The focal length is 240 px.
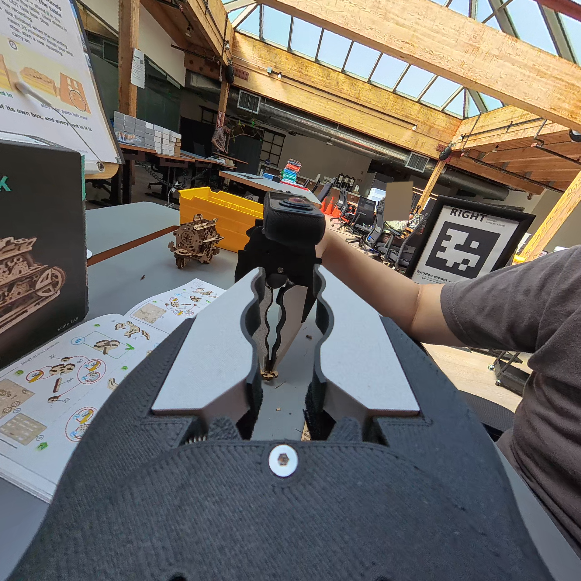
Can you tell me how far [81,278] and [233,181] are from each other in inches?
71.39

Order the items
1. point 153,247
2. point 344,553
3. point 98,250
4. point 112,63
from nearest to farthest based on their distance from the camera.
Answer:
point 344,553, point 98,250, point 153,247, point 112,63

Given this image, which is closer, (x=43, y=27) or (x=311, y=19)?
(x=43, y=27)

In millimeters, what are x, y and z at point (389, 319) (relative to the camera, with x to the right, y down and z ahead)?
(38, 11, 93)

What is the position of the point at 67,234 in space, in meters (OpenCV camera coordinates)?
(-0.196, -0.049, 0.216)

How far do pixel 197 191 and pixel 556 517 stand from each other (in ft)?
2.655

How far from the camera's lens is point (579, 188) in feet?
10.907

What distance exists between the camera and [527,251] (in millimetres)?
3603

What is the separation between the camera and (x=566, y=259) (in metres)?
0.289

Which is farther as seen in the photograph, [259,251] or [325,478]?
[259,251]

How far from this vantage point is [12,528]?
0.130 meters

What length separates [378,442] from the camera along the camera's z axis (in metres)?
0.060

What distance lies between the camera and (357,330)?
0.288 ft

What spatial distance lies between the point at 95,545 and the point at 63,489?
0.67 inches

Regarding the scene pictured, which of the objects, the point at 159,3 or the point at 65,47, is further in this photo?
the point at 159,3

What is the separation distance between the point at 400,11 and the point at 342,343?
4.814 m

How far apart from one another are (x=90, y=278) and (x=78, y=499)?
1.242 feet

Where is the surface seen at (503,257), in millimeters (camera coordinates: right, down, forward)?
(634, -99, 728)

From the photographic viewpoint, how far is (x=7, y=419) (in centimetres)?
16.8

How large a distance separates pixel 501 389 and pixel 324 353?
2459 mm

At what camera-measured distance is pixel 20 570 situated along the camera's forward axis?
0.041m

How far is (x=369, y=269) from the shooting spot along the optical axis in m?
0.376

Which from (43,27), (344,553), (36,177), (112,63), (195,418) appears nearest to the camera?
(344,553)
